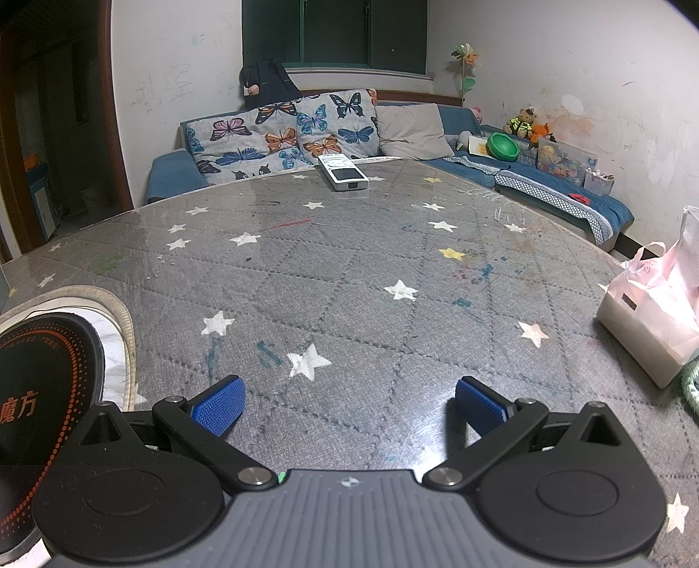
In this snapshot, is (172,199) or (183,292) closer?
(183,292)

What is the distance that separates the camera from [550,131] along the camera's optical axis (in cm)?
193.9

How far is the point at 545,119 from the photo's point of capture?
6.328 ft

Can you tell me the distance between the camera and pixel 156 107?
132.4cm

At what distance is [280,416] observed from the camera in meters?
0.140

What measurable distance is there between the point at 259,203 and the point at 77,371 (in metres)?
0.266

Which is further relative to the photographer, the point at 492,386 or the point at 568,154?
the point at 568,154

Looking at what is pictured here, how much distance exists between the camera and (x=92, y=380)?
15.4 centimetres

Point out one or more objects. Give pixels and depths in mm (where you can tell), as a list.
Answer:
- black round induction cooker (39,385)
- white remote control (343,173): 405 mm

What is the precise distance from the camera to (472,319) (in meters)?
0.191

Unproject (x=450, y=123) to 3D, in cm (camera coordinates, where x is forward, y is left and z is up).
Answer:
(219.8, -82.1, 143.9)

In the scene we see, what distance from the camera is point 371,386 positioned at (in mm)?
154

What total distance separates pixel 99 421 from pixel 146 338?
5.16 inches

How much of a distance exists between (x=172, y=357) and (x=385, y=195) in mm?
296

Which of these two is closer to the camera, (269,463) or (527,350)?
(269,463)

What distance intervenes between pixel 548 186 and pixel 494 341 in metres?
1.944

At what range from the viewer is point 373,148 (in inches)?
71.73

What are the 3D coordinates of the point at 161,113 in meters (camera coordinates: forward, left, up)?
(1.363, 1.039, 1.069)
